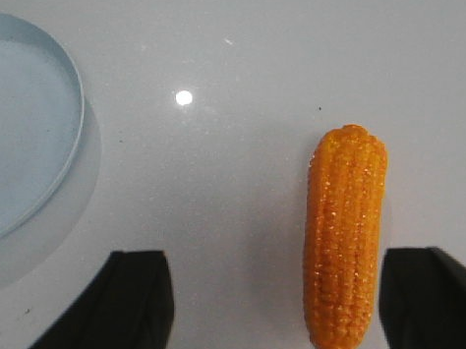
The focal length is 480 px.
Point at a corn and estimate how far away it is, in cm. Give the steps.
Location: (344, 241)
Edges: (305, 242), (379, 249)
Size in pixels = √((379 - 305)² + (249 - 242)²) = 74 px
Physical size ≈ 4.2 cm
Distance from the camera = focal length × physical size / size in pixels = 480 × 4.2 / 74 = 27.2 cm
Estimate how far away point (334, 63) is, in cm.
36.5
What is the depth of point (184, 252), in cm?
30.5
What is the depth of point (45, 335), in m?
0.08
